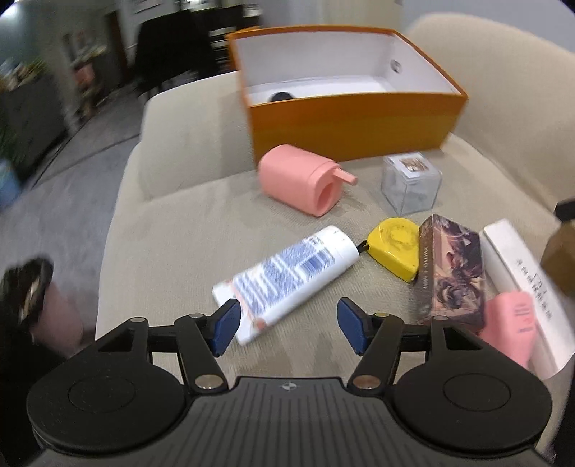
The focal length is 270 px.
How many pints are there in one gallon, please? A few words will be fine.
Eight pints
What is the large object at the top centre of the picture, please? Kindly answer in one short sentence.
It is an open box with orange-brown sides and a white inside.
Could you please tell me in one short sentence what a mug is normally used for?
A mug is normally used for drinking hot drinks such as tea or coffee.
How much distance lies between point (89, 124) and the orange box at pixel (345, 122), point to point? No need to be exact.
It comes to 3.66 metres.
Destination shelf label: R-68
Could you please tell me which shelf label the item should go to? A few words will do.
Shelf R-68
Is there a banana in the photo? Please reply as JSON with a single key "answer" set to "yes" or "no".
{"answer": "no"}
